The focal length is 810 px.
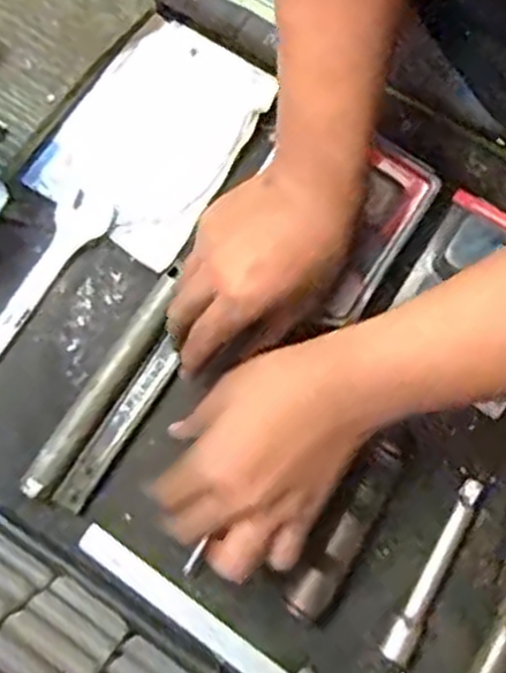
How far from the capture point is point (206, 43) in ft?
1.93

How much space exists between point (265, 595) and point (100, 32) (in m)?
0.42

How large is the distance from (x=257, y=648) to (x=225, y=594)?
1.48 inches

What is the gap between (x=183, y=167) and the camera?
22.94 inches

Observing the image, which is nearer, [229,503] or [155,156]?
[229,503]

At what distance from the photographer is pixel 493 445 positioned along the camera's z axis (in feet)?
1.81

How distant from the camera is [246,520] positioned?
1.538 feet

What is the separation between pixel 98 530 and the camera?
57.1 centimetres

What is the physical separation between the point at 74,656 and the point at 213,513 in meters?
0.10

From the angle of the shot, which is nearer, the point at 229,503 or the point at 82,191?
the point at 229,503

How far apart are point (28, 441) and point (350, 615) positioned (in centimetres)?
24.1

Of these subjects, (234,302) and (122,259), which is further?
(122,259)

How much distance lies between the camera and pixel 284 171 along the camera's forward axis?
468 mm

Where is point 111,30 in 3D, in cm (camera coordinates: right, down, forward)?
(-11.1, -23.7, 60.8)

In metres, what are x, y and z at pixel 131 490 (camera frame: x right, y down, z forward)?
(-0.080, 0.100, 0.575)

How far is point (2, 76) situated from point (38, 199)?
0.344 feet

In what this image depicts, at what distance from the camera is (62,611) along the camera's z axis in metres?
0.51

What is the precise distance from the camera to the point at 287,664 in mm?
550

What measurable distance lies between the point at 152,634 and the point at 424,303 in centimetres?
28.1

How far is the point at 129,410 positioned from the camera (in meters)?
0.57

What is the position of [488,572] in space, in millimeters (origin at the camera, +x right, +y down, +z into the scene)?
(155, 152, 555)
